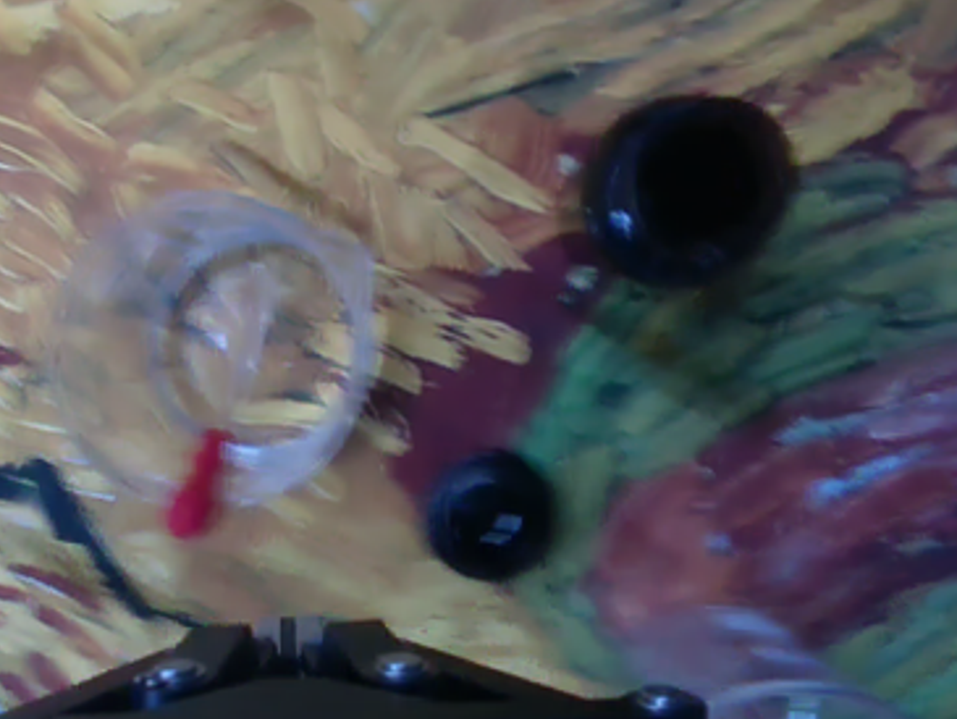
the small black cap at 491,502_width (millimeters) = 40
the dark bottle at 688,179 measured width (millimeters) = 56
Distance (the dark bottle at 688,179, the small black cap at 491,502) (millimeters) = 132
